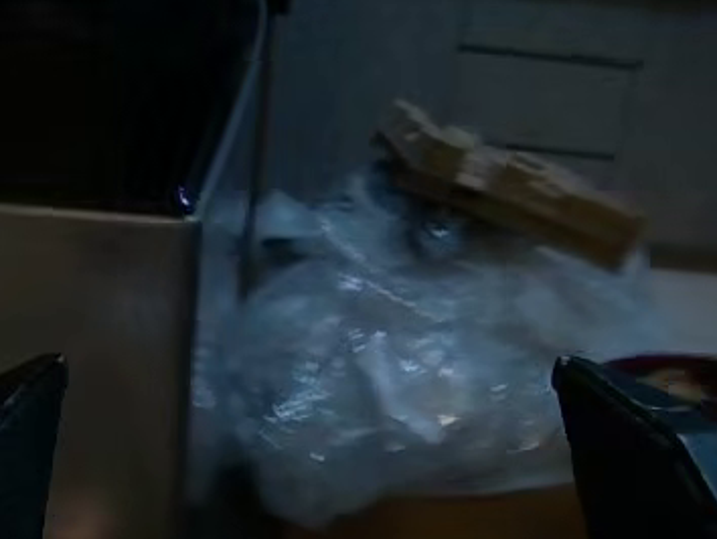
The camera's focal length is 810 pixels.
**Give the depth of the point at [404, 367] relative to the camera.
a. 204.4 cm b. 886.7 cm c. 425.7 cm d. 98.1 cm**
d

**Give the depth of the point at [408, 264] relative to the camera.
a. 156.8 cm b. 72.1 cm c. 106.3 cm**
c

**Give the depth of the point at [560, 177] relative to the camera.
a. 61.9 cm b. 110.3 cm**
b

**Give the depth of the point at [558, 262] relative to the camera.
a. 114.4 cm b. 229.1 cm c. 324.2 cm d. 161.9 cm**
a

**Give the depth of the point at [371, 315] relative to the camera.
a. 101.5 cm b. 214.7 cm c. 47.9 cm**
a

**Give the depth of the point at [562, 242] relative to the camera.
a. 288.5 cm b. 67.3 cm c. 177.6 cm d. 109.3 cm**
d

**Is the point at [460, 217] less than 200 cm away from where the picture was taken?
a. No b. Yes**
b

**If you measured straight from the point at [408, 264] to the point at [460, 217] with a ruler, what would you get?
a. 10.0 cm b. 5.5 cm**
a

